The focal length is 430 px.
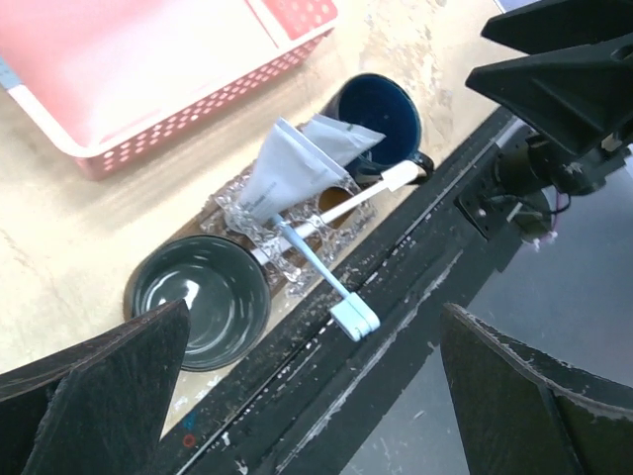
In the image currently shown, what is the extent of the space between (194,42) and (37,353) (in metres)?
0.32

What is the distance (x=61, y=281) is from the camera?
0.35 metres

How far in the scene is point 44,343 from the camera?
1.112ft

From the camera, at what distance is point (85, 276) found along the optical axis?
0.36 meters

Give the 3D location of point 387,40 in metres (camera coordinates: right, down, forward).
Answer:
(0.093, -0.256, 0.550)

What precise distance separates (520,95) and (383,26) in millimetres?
366

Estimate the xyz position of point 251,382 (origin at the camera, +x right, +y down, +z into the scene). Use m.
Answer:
(-0.060, 0.134, 0.397)

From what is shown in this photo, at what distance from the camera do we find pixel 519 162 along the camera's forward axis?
522 millimetres

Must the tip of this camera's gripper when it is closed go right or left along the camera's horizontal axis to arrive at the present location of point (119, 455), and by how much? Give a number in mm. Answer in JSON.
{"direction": "left", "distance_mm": 46}

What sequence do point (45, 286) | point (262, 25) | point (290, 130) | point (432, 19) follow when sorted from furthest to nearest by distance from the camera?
point (432, 19) > point (262, 25) > point (45, 286) > point (290, 130)

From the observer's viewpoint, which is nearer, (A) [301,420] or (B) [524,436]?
(B) [524,436]

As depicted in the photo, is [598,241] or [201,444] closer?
[201,444]

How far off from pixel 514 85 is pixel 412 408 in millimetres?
339

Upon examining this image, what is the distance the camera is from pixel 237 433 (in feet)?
1.25

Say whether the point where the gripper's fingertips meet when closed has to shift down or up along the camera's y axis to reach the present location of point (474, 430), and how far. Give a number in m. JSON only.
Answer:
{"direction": "down", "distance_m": 0.025}

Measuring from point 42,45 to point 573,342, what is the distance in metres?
0.69

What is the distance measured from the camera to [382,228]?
1.607ft

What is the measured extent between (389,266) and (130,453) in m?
0.39

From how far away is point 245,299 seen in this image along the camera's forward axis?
331mm

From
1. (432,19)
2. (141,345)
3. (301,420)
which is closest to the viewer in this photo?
(141,345)

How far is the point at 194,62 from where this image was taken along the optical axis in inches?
17.15

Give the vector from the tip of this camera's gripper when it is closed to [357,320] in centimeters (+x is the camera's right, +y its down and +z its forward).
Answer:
(2.8, 2.9, 12.9)

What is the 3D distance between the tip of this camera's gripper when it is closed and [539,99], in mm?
191

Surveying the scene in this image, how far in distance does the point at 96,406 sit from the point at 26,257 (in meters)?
0.31

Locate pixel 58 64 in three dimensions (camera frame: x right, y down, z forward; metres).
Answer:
(-0.227, -0.152, 0.383)

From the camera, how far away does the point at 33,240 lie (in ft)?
1.15

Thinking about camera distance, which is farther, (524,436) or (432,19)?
(432,19)
